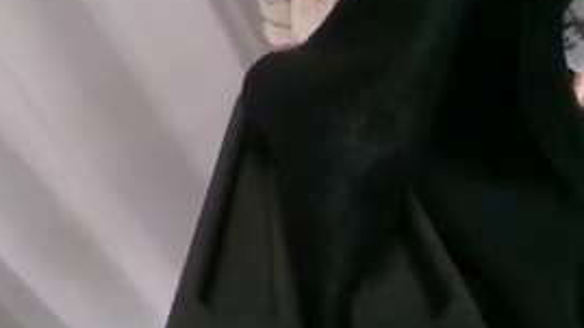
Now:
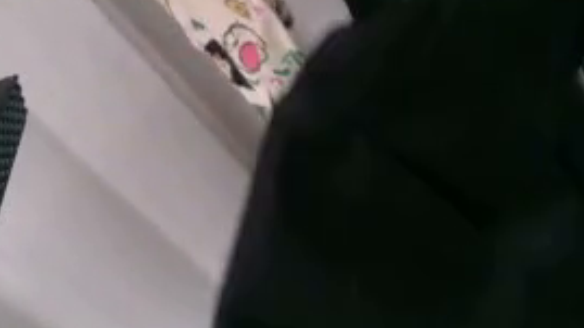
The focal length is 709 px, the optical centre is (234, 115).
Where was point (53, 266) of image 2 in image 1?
[104, 184]
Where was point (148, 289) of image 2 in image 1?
[181, 223]
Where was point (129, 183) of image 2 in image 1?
[190, 126]
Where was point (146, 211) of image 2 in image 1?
[198, 154]
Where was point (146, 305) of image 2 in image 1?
[176, 236]
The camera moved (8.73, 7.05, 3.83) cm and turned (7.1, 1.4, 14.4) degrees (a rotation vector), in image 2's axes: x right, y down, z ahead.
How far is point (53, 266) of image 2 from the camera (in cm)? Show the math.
In image 1: (104, 184)
Lens distortion: small
With the camera's turn undone = (104, 184) rotated by (-7.1, -1.4, -14.4) degrees = (116, 307)
Disparity in x = 116 − 53 = 63 px
Pixels from centre = 116 − 234 = -118 px
Depth = (focal length × move right − pixels from centre × move ahead) / disparity = (709 × 8.73 − (-118) × 3.83) / 63 = (6189.57 − (-451.94)) / 63 = 6641.51 / 63 = 105.4 cm
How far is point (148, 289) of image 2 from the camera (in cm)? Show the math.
In image 1: (181, 223)
Lens distortion: small
With the camera's turn undone = (181, 223) rotated by (-7.1, -1.4, -14.4) degrees = (203, 327)
Disparity in x = 203 − 148 = 55 px
Pixels from centre = 203 − 234 = -31 px
Depth = (focal length × move right − pixels from centre × move ahead) / disparity = (709 × 8.73 − (-31) × 3.83) / 55 = (6189.57 − (-118.73)) / 55 = 6308.3 / 55 = 114.7 cm
